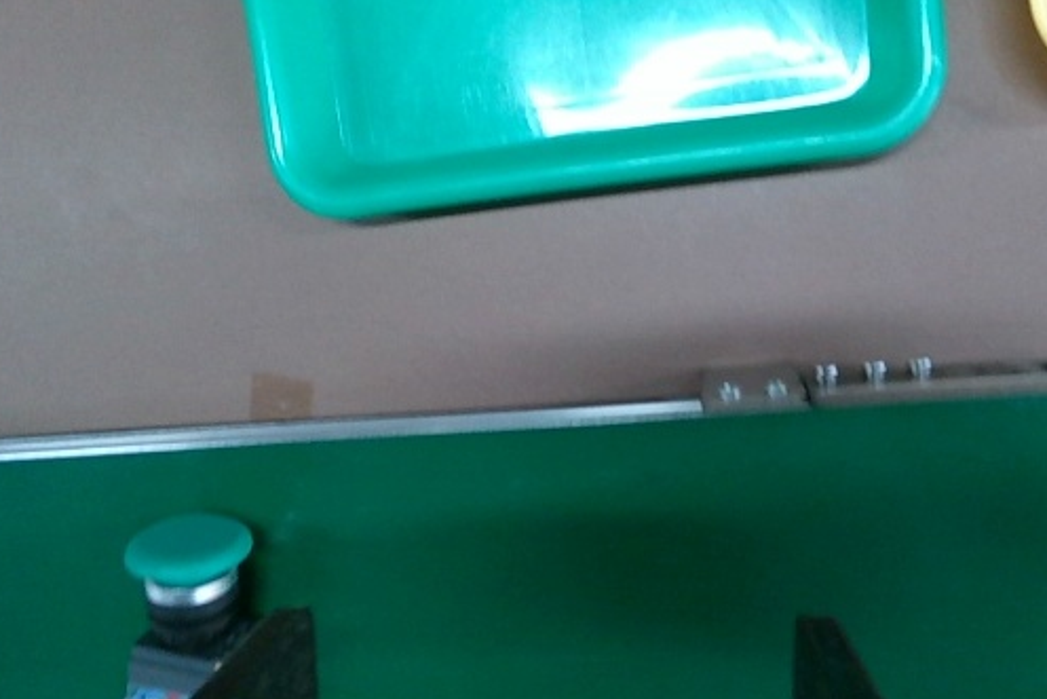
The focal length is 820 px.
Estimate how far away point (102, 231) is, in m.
0.36
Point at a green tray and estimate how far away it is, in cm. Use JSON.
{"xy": [514, 11], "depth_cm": 31.8}
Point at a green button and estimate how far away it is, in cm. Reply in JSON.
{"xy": [191, 550], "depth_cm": 27.9}
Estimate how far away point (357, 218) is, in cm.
34.1
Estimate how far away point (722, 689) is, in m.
0.27
